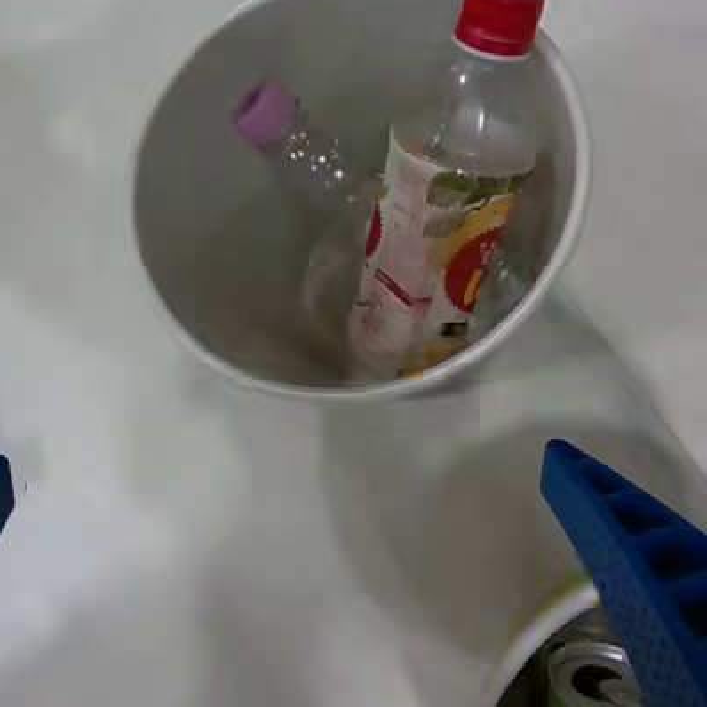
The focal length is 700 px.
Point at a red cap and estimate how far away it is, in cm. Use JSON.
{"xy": [494, 15], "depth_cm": 27.4}
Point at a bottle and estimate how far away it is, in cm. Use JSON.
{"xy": [450, 182], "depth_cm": 30.1}
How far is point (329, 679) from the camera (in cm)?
45.3
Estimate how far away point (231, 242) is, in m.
0.422
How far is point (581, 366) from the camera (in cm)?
46.4
